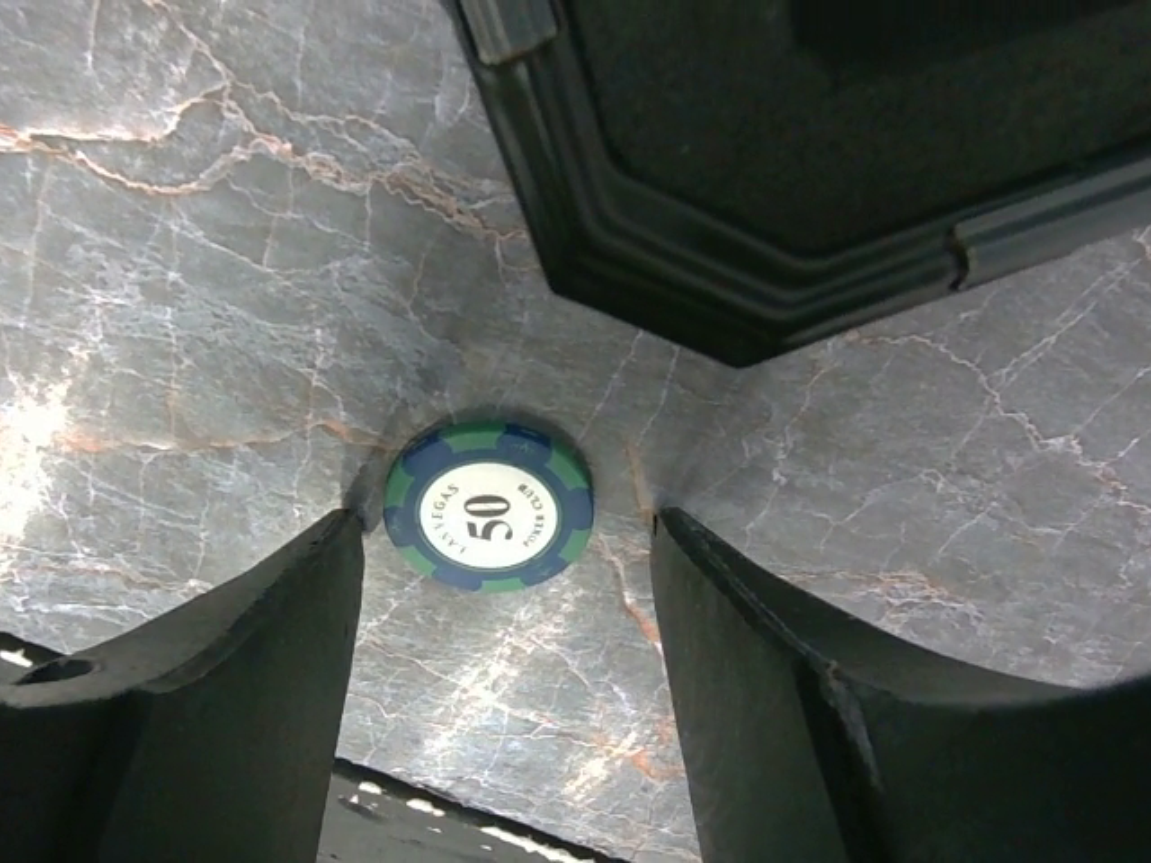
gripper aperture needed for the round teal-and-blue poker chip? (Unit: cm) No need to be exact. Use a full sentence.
Side to side, the width of the round teal-and-blue poker chip is about 4 centimeters.
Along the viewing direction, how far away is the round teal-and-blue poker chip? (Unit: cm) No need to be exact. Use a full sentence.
The distance from the camera to the round teal-and-blue poker chip is 14 centimeters.
